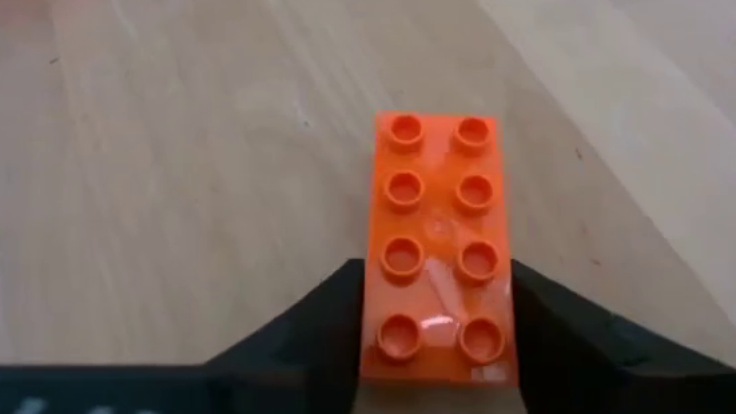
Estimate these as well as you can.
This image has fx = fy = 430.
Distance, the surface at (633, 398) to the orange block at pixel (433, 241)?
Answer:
roughly 4.8 centimeters
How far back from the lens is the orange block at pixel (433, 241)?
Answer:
roughly 9.4 centimeters
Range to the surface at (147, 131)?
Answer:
roughly 11.5 centimeters
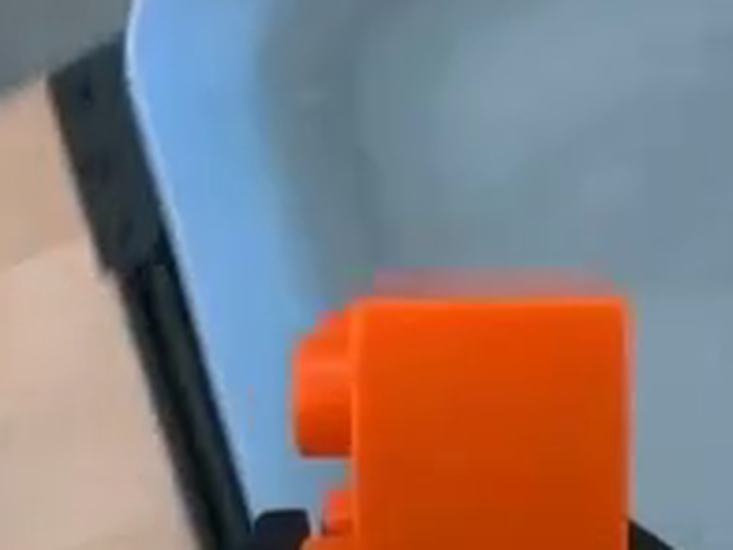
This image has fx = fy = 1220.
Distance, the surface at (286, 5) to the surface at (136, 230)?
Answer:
roughly 8.8 centimeters
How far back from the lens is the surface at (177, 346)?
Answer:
roughly 33.7 centimeters
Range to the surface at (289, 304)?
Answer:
roughly 26.4 centimeters
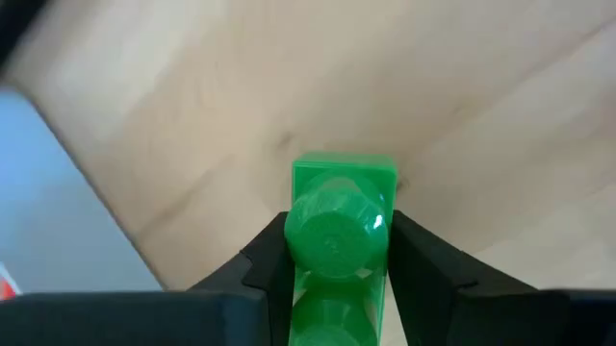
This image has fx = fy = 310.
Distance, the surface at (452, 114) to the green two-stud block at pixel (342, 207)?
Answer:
roughly 7.0 centimeters
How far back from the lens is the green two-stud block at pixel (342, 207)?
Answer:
roughly 7.4 centimeters
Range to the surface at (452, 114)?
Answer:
roughly 11.7 centimeters
